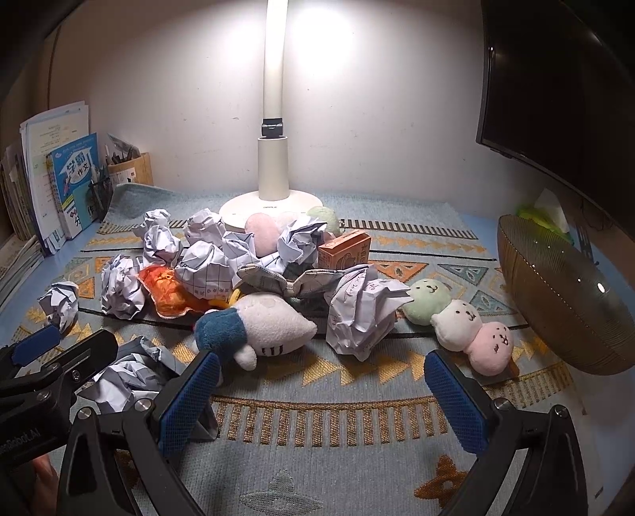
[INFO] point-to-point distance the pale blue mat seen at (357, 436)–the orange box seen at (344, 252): 0.15 meters
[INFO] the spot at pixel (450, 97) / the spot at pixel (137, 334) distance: 0.56 meters
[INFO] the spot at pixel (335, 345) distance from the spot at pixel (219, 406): 0.09 meters
